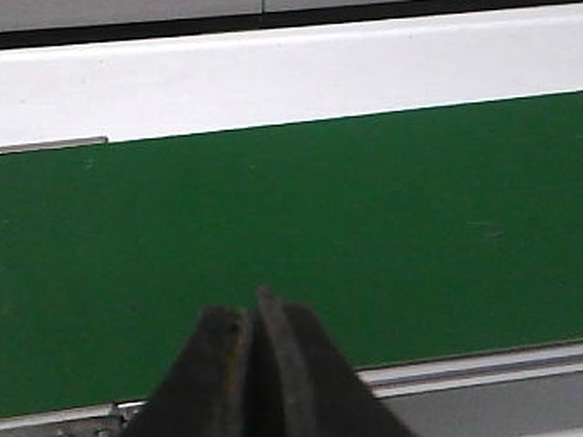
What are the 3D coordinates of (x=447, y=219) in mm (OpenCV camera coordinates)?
(71, 0, 390)

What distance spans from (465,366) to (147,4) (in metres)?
0.366

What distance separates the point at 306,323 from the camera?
0.358 feet

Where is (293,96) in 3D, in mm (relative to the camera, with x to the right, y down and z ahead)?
(1, -82, 558)

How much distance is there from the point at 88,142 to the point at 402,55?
26.0cm

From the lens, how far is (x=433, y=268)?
0.371 m

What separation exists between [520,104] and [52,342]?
0.872ft

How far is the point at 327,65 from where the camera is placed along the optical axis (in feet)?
1.907

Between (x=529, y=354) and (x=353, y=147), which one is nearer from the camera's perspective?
(x=529, y=354)

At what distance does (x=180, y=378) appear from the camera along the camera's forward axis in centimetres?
9.5

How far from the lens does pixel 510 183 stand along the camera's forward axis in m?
0.407

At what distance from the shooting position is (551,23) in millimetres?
617

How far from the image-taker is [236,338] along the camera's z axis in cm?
10.6

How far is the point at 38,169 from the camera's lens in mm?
407

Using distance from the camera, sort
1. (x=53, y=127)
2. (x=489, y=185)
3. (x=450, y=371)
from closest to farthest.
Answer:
1. (x=450, y=371)
2. (x=489, y=185)
3. (x=53, y=127)

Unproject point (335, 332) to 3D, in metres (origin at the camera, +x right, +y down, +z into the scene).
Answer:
(0.018, 0.046, 0.348)

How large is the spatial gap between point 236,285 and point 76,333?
70 millimetres

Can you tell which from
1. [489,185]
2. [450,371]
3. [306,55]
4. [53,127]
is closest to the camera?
[450,371]

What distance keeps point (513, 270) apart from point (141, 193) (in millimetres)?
174

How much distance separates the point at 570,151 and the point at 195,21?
0.977 feet

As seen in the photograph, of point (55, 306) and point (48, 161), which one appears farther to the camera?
point (48, 161)

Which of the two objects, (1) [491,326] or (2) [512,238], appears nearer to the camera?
(1) [491,326]

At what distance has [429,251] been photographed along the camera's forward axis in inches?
14.87
